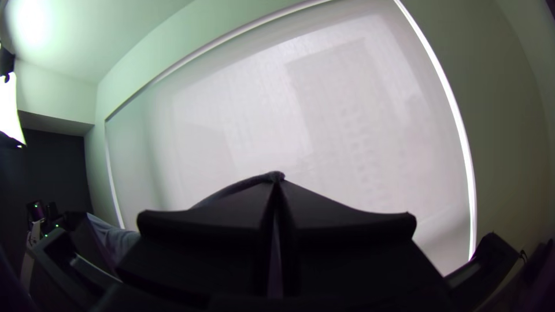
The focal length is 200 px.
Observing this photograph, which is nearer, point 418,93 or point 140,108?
point 418,93

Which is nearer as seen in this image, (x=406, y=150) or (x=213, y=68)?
(x=406, y=150)

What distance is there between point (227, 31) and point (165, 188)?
797 mm

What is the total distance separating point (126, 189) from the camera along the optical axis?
3.005 ft

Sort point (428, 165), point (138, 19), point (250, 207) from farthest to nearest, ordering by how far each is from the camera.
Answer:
point (138, 19)
point (428, 165)
point (250, 207)

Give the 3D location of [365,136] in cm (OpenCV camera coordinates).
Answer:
(29.9, 1.5, 63.3)

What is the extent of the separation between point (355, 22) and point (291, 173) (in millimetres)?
653

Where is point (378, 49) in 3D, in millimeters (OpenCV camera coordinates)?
(389, -318, 648)

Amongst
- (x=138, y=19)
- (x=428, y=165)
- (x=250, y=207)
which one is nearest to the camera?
(x=250, y=207)

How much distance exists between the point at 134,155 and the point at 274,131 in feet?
2.748

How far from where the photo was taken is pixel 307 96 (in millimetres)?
699

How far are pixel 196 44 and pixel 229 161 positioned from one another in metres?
0.595

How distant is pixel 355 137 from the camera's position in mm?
641

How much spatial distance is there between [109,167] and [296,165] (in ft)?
4.122

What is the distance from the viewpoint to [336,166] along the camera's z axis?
0.647 m

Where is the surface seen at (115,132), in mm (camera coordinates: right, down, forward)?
(-1079, -2, 991)

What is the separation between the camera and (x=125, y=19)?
712 millimetres

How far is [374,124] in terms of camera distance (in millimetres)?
629

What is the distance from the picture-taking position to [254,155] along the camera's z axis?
2.381ft

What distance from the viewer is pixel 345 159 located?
0.643 m

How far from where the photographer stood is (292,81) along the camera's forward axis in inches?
28.31

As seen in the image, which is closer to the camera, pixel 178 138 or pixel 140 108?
pixel 178 138

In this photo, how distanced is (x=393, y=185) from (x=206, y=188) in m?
0.721
